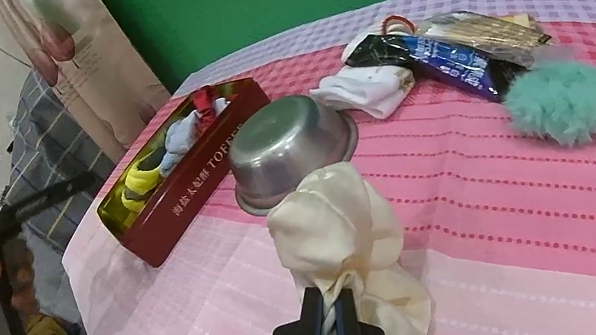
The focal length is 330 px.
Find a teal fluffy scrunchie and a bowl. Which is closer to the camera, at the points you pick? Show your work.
Teal fluffy scrunchie: pixel (566, 102), depth ≈ 15.2 cm
Bowl: pixel (295, 136), depth ≈ 24.6 cm
Compare the depths: 15.2 < 24.6
Answer: teal fluffy scrunchie
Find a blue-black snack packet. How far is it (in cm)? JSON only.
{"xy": [460, 67], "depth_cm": 23.0}
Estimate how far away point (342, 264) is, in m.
0.112
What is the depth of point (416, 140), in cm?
23.6
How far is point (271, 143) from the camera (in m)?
0.247
